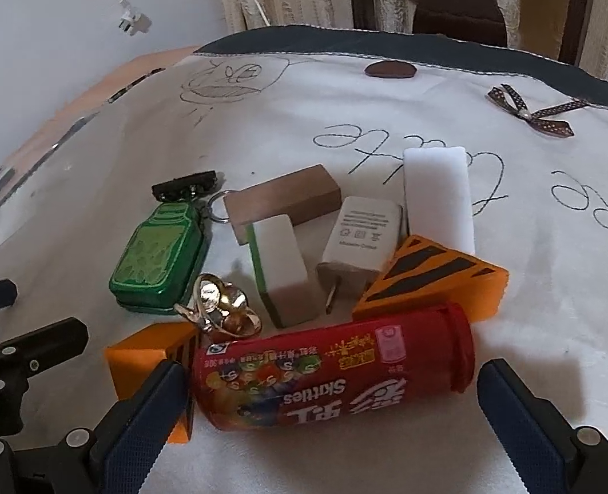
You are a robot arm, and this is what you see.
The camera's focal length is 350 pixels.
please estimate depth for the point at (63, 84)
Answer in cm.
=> The point at (63, 84) appears at a camera distance of 52.6 centimetres.
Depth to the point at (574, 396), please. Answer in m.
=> From the lens, the point at (574, 396) is about 0.096 metres away.
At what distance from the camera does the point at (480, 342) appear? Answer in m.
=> The point at (480, 342) has a depth from the camera of 0.122 metres.
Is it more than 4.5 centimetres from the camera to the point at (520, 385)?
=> Yes
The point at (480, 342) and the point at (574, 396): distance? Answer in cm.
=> Measured in 3D, the distance from the point at (480, 342) to the point at (574, 396) is 4.7 centimetres.
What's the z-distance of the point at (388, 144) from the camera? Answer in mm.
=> The point at (388, 144) lies at roughly 218 millimetres from the camera.
